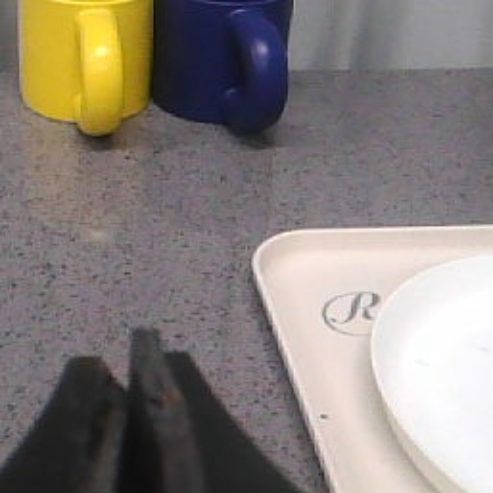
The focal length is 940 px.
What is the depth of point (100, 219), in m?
0.499
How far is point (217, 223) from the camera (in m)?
0.498
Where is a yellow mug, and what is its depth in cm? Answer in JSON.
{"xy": [81, 10], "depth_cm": 55.9}
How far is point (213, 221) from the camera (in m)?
0.500
